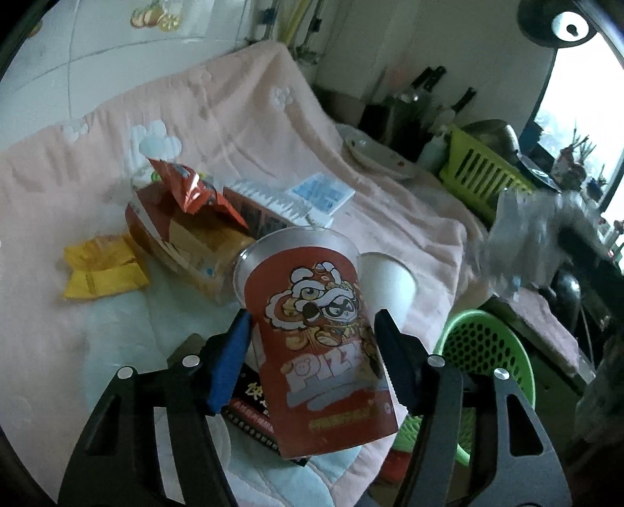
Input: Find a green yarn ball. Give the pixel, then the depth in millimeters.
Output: I don't see a green yarn ball.
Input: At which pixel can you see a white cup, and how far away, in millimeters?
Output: <390, 281>, 196 mm
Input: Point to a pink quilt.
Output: <250, 129>
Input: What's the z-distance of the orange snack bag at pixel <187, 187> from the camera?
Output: 142 mm
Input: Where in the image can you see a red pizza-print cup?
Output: <316, 339>
